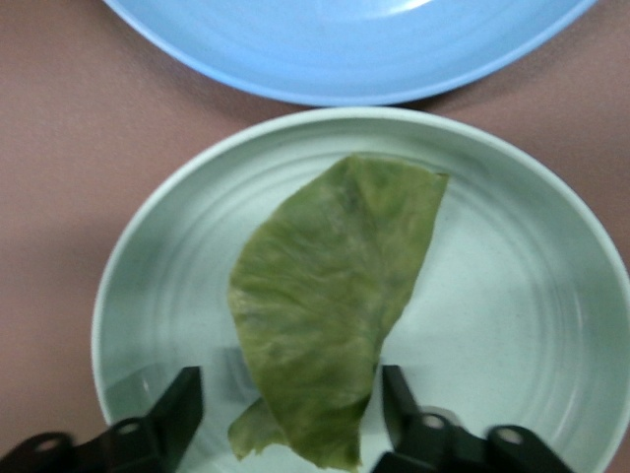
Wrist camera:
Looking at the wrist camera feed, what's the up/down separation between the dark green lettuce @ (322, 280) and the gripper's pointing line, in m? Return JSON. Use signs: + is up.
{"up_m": 0.048}
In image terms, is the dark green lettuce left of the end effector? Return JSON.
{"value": false}
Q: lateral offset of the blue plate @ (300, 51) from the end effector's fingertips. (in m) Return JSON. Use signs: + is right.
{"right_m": 0.005}
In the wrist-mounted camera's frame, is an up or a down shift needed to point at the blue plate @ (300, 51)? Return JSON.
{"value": "up"}
